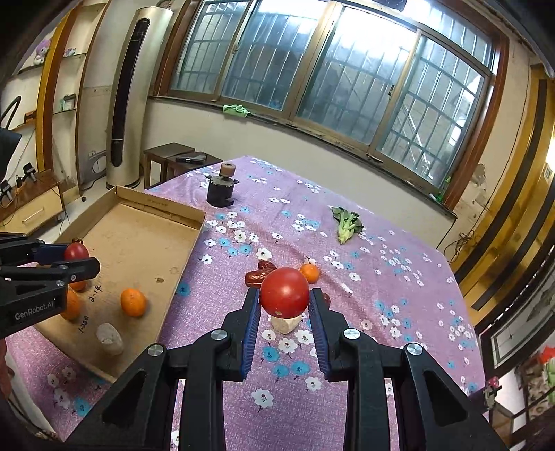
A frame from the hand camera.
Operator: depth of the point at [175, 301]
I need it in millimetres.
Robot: 247mm
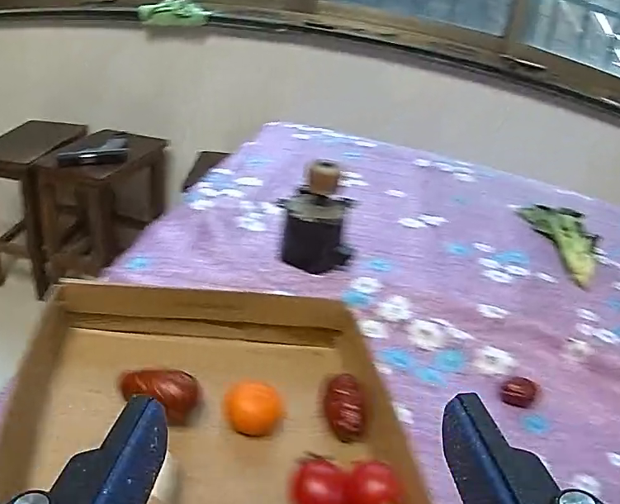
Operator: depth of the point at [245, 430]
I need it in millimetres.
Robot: 272mm
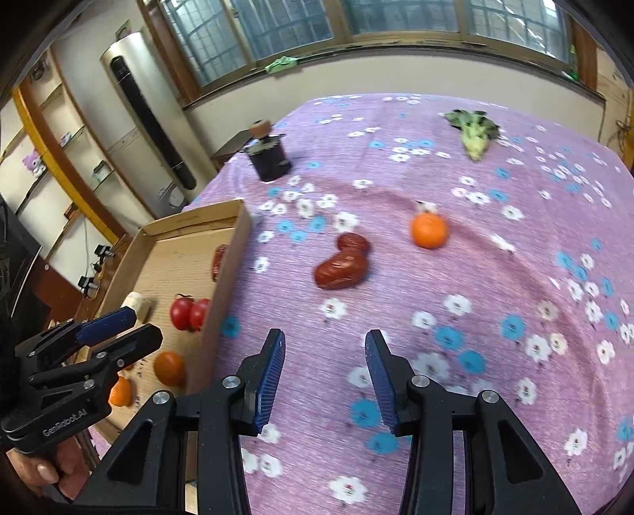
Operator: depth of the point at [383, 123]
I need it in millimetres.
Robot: 385mm
